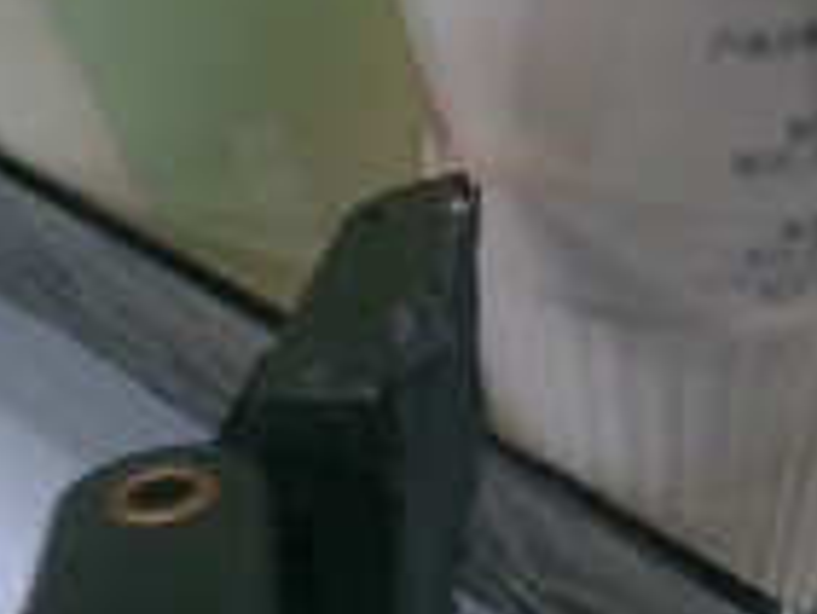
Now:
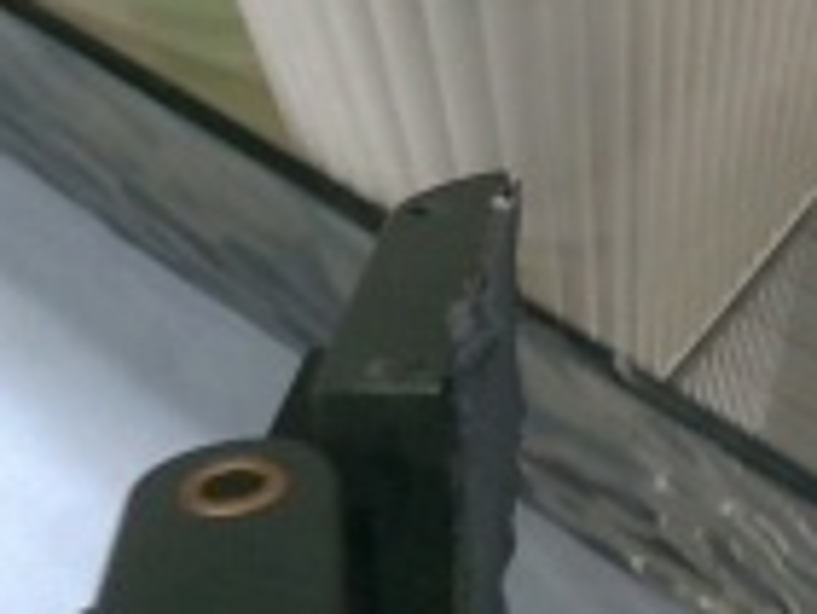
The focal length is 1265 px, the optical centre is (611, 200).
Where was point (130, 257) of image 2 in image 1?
[168, 417]
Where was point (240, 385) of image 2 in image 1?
hidden
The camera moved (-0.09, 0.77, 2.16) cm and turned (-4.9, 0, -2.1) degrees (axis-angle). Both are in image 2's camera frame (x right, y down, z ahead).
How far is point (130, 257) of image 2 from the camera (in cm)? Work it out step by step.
Match in image 1: (168, 417)
Lens distortion: small
Corrected for the turn = (168, 417) rotated by (4.9, 0, 2.1) degrees = (167, 291)
Shift in x = 167 - 130 = 37 px
Pixels from centre = 167 - 611 = -444 px
Depth = (focal length × move right - pixels from centre × move ahead) / shift = (1265 × (-0.09) - (-444) × 2.16) / 37 = (-113.85 - (-959.04)) / 37 = 845.19 / 37 = 22.8 cm
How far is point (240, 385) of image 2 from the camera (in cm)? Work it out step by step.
Match in image 1: hidden, so can't triangulate
Estimated depth ≈ 21.3 cm
